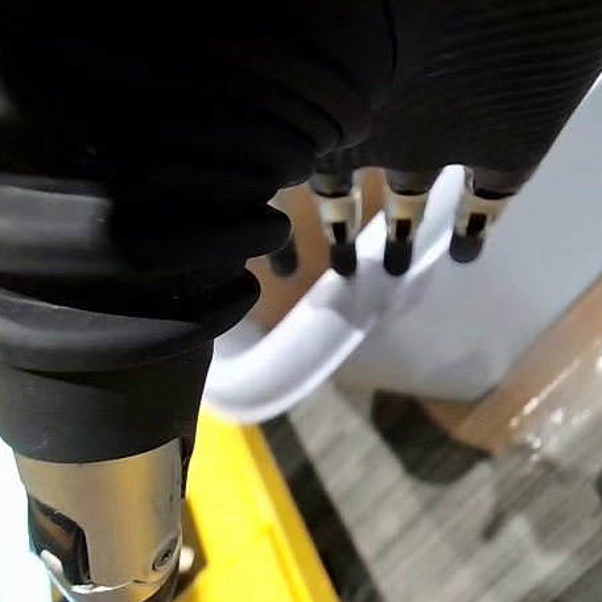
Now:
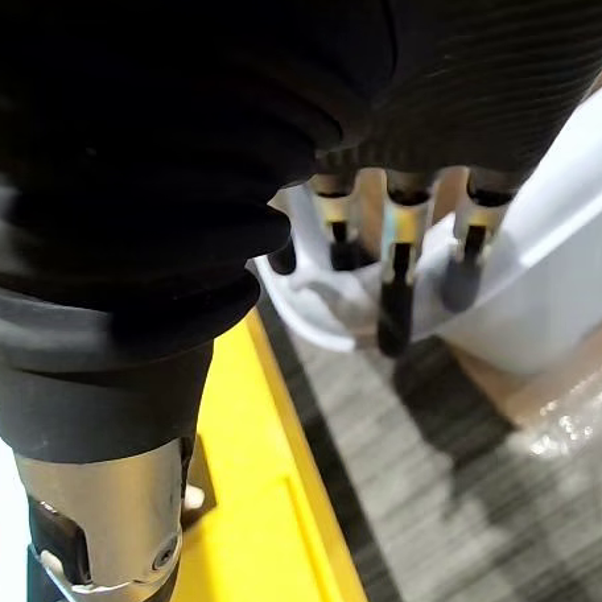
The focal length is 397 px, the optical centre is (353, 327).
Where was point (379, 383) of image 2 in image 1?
[360, 422]
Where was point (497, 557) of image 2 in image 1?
[486, 582]
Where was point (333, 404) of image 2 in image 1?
[319, 449]
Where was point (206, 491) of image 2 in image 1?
[196, 552]
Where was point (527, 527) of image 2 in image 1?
[510, 546]
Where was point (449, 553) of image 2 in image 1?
[442, 583]
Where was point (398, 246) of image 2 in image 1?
moved
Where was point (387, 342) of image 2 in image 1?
moved
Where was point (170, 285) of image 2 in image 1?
on the gripper
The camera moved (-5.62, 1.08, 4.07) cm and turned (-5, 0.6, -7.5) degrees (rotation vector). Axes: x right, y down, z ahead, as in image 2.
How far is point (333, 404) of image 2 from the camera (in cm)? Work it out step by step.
Same point in image 1: (319, 449)
Lens distortion: small
Without the rotation = (319, 449) rotated by (5, -0.6, 7.5) degrees = (303, 407)
Shift in x = 303 - 333 = -30 px
Pixels from centre = 303 - 353 = -50 px
Depth = (focal length * move right - pixels from centre * move ahead) / shift = (397 * (-5.62) - (-50) * 4.07) / (-30) = (-2231.14 - (-203.5)) / (-30) = -2027.64 / (-30) = 67.6 cm
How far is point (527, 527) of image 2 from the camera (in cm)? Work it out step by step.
Same point in image 1: (510, 546)
Lens distortion: small
Without the rotation = (510, 546) rotated by (5, -0.6, 7.5) degrees = (472, 519)
Shift in x = 472 - 527 = -55 px
Pixels from centre = 472 - 353 = 119 px
Depth = (focal length * move right - pixels from centre * move ahead) / shift = (397 * (-5.62) - 119 * 4.07) / (-55) = (-2231.14 - 484.33) / (-55) = -2715.47 / (-55) = 49.4 cm
